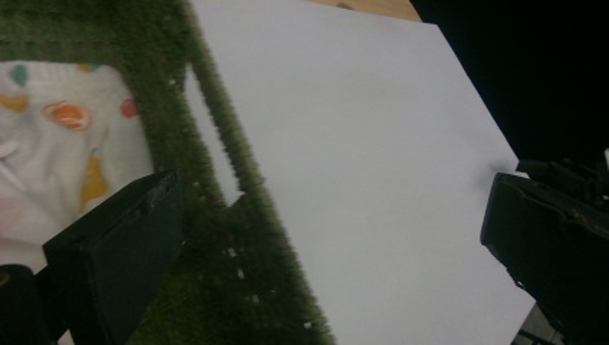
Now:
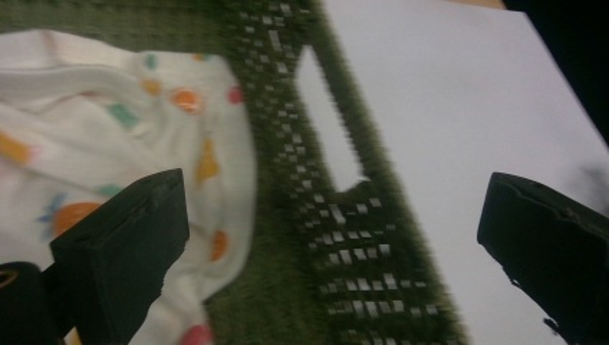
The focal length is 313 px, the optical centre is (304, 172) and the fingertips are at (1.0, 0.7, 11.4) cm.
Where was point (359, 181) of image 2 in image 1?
[239, 197]
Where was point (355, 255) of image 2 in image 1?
[245, 271]
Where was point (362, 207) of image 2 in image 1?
[243, 223]
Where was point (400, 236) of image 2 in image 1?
[272, 251]
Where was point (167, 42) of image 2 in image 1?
[48, 51]
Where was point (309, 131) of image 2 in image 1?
[199, 146]
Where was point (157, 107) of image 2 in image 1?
[29, 123]
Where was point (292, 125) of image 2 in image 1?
[184, 140]
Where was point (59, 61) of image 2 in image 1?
out of view
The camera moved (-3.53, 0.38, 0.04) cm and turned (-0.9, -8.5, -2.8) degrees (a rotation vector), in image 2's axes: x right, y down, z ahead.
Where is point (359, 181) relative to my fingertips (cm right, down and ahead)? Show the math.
Match in image 1: (239, 197)
Lens distortion: small
Corrected for the turn = (239, 197) rotated by (0.9, 8.5, 2.8) degrees = (285, 190)
Disparity in x = 285 − 359 = -74 px
Pixels from centre = 285 − 304 = -19 px
Depth = (focal length × move right − pixels from centre × move ahead) / disparity = (313 × (-3.53) − (-19) × 0.04) / (-74) = (-1104.89 − (-0.76)) / (-74) = -1104.13 / (-74) = 14.9 cm
Right of the camera = (x − centre x) × depth / focal length = (359 − 304) × 14.9 / 313 = 2.6 cm
Down from the camera = (y − centre y) × depth / focal length = (181 − 172) × 14.9 / 313 = 0.4 cm
Offset = (right, down, depth) − fingertips = (2.6, 0.4, 14.9) − (1.0, 0.7, 11.4) = (1.6, -0.3, 3.5) cm
Between the fingers? no
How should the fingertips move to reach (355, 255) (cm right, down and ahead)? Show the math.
Match in image 1: (245, 271)
Lens distortion: small
Corrected for the turn = (245, 271) rotated by (0.9, 8.5, 2.8) degrees = (288, 262)
Disparity in x = 288 − 355 = -67 px
Pixels from centre = 288 − 304 = -16 px
Depth = (focal length × move right − pixels from centre × move ahead) / disparity = (313 × (-3.53) − (-16) × 0.04) / (-67) = (-1104.89 − (-0.64)) / (-67) = -1104.25 / (-67) = 16.5 cm
Right of the camera = (x − centre x) × depth / focal length = (355 − 304) × 16.5 / 313 = 2.7 cm
Down from the camera = (y − centre y) × depth / focal length = (255 − 172) × 16.5 / 313 = 4.4 cm
Offset = (right, down, depth) − fingertips = (2.7, 4.4, 16.5) − (1.0, 0.7, 11.4) = (1.7, 3.7, 5.1) cm
Between the fingers? no
